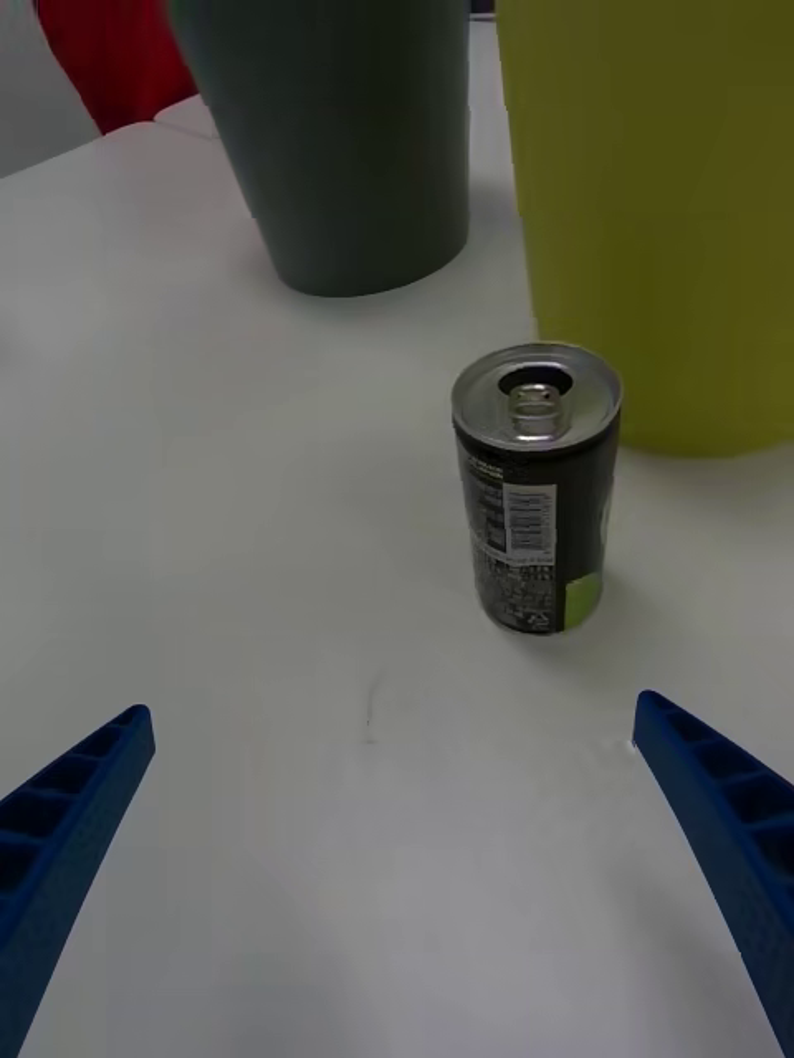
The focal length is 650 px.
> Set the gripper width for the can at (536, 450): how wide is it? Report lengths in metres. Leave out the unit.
0.047
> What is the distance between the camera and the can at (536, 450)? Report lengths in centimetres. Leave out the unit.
18.7
